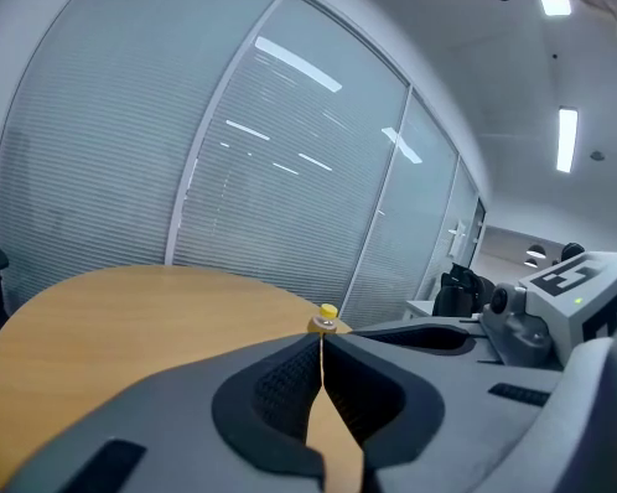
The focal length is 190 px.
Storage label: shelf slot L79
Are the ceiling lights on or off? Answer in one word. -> On
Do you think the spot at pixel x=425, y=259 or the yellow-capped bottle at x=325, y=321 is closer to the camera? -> yellow-capped bottle at x=325, y=321
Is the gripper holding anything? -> It doesn't clearly appear to be holding anything.
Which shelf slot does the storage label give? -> The label gives shelf slot L79.
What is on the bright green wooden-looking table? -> The table is light brown, not green.
